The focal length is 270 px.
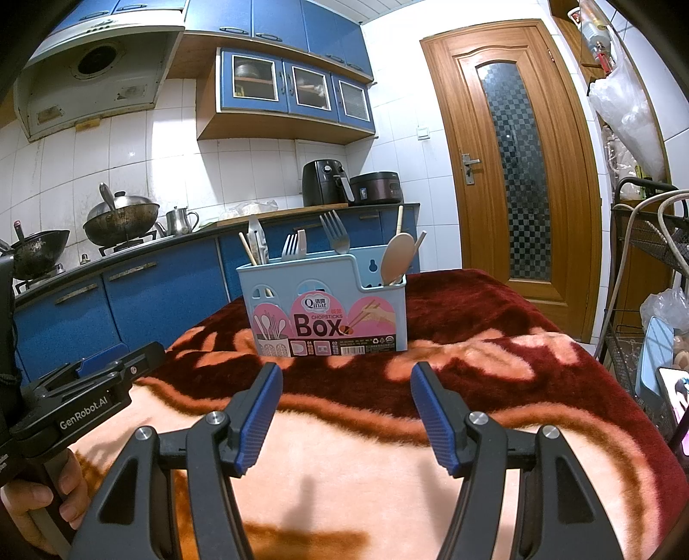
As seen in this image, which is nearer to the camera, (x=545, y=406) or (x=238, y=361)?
(x=545, y=406)

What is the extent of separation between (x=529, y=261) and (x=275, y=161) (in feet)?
5.080

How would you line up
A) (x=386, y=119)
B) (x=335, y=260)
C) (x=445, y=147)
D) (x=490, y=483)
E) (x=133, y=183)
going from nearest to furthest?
(x=490, y=483)
(x=335, y=260)
(x=133, y=183)
(x=445, y=147)
(x=386, y=119)

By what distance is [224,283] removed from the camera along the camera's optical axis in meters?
0.769

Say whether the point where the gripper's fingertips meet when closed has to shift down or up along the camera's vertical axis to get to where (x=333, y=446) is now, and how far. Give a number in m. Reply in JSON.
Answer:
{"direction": "down", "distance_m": 0.062}

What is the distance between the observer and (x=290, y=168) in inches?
57.07

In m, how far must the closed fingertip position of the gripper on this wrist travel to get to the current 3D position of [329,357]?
0.157

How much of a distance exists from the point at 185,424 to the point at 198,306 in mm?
607

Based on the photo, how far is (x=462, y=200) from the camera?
4.346 feet

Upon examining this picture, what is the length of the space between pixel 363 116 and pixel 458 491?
1845 mm

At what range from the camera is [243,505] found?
0.366 ft

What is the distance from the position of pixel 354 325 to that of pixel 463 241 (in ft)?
4.468

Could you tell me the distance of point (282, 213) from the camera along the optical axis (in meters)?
0.878

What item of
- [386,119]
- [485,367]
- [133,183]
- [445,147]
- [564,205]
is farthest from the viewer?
[386,119]

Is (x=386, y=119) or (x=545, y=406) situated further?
(x=386, y=119)

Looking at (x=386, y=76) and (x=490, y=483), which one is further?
(x=386, y=76)

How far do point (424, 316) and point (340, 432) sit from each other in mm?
219

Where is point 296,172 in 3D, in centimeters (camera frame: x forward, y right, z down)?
(147.8, -30.4, -78.0)

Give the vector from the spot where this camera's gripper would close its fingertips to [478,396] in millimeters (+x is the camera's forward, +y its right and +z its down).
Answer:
(47, 101, 38)

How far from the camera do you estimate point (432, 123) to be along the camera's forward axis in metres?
1.268

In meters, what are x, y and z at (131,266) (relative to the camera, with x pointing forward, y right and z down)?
(0.542, -0.580, -0.089)

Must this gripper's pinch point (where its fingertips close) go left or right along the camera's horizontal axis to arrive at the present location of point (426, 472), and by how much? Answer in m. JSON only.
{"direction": "right", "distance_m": 0.046}

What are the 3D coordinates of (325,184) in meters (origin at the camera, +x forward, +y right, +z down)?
(1.265, -0.101, -0.590)

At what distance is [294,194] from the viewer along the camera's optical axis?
4.908ft

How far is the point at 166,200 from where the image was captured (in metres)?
0.965

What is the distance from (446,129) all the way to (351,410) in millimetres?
1584

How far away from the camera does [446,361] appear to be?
0.774 ft
